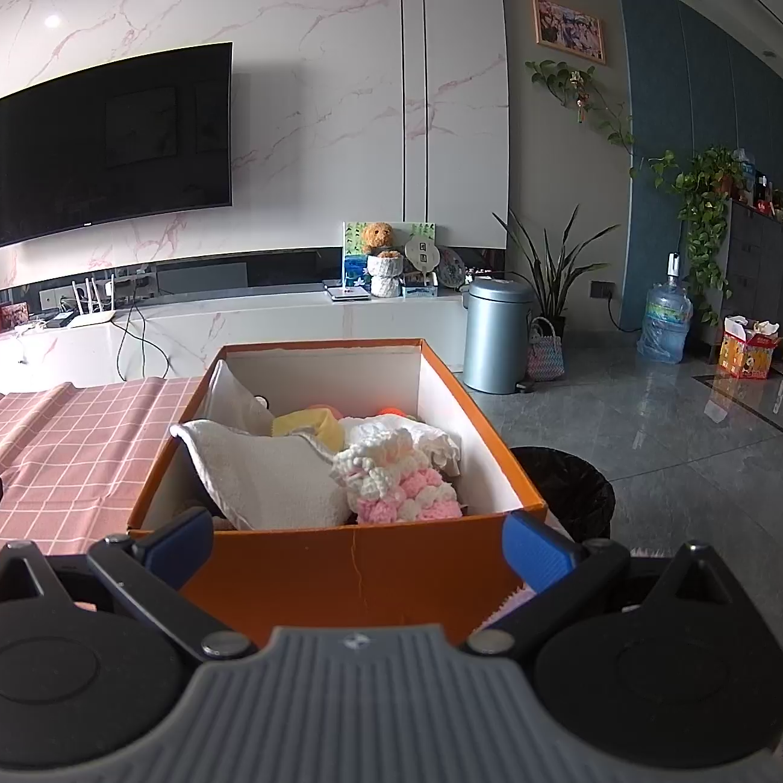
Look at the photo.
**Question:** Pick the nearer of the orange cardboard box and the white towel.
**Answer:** the orange cardboard box

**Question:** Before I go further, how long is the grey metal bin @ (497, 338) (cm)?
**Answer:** 43.1 cm

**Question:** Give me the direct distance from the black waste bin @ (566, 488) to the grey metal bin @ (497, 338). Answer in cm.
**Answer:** 89.8 cm

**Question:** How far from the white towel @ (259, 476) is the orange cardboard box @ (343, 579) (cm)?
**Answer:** 9.7 cm

